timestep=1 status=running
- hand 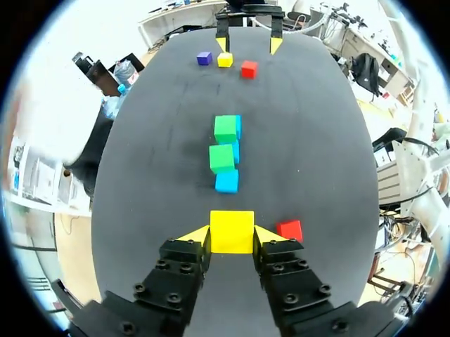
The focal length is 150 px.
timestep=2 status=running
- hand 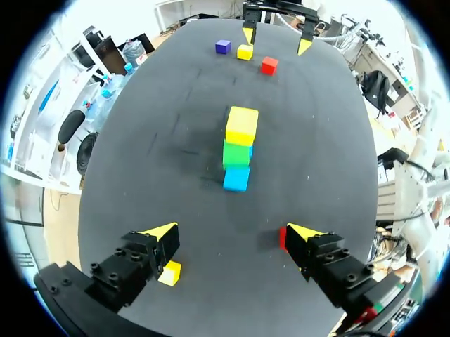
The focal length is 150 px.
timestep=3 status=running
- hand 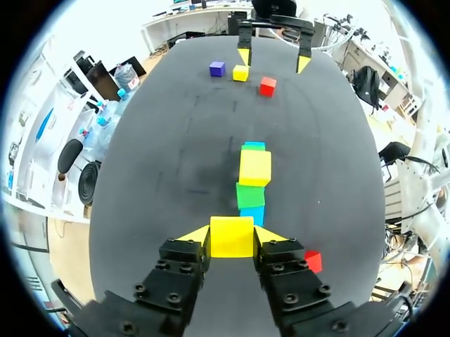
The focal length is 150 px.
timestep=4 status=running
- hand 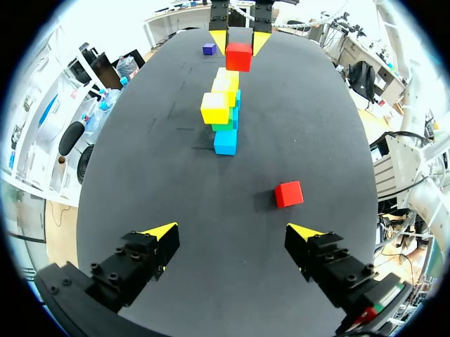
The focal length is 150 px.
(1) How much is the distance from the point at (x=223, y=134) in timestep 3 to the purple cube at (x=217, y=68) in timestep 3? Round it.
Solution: Around 7 inches, point to point.
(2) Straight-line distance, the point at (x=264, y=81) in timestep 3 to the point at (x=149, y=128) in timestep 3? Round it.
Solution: Approximately 10 inches.
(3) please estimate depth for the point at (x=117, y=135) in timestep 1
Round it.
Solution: The depth is 11 inches.
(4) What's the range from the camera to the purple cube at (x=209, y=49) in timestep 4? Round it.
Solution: 13 inches, roughly.
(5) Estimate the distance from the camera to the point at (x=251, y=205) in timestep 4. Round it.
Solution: Roughly 8 inches.
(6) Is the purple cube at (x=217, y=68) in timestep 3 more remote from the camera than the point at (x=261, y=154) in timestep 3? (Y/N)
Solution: Y
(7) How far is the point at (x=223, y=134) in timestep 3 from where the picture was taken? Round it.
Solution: Approximately 10 inches.
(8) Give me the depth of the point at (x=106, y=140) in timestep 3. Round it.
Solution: About 30 inches.
